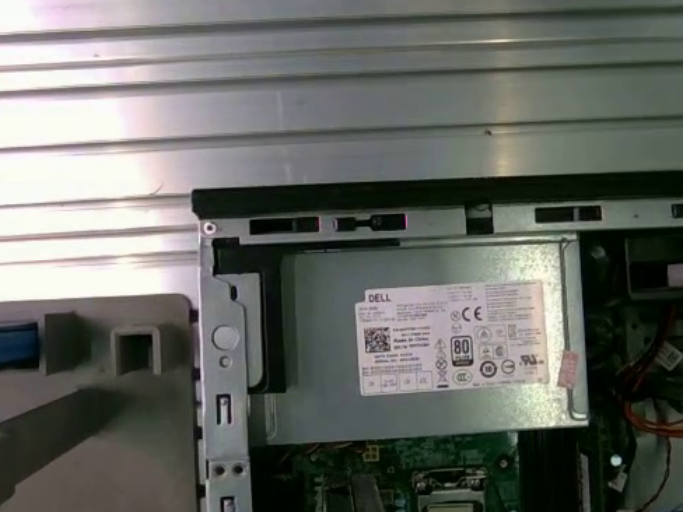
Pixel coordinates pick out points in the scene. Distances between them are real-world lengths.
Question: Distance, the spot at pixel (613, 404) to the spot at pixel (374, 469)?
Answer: 15.6 centimeters.

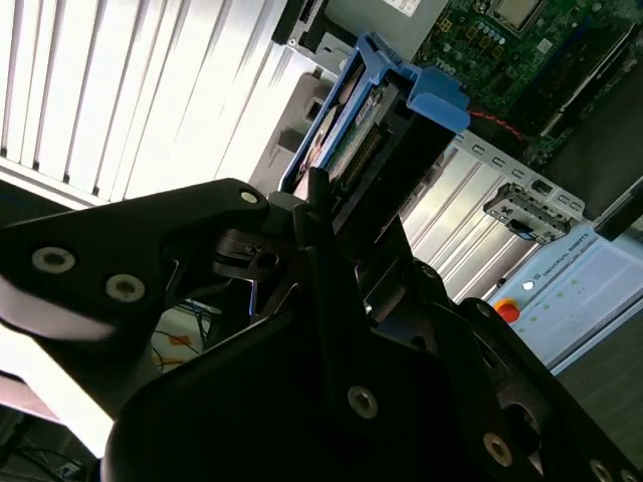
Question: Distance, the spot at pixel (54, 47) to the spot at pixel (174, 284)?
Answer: 50.2 centimeters.

